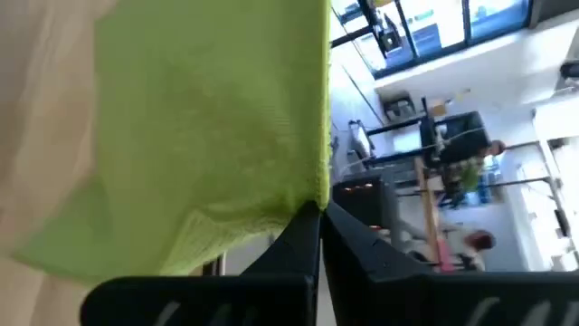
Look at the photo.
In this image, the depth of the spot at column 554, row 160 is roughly 13.1 feet.
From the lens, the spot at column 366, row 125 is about 14.9 feet away.
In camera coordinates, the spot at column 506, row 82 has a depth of 14.9 feet.
